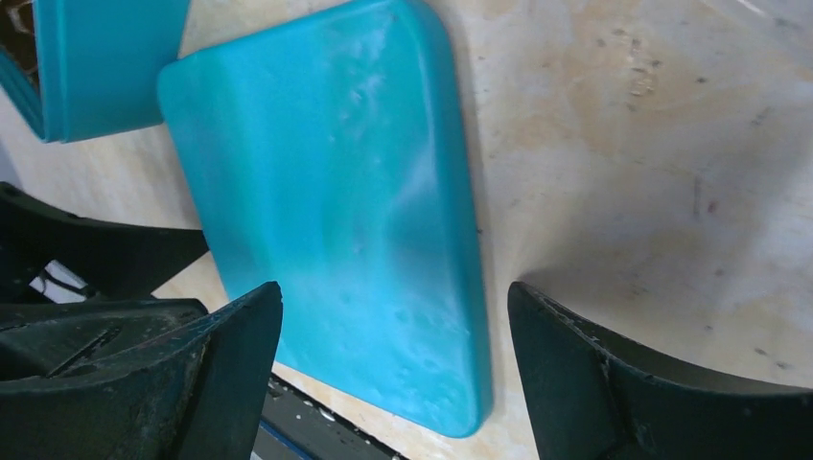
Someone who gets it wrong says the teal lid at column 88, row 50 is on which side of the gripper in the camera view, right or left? right
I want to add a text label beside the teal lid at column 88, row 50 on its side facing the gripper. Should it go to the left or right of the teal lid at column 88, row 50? right
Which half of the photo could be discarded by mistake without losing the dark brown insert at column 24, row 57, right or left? right
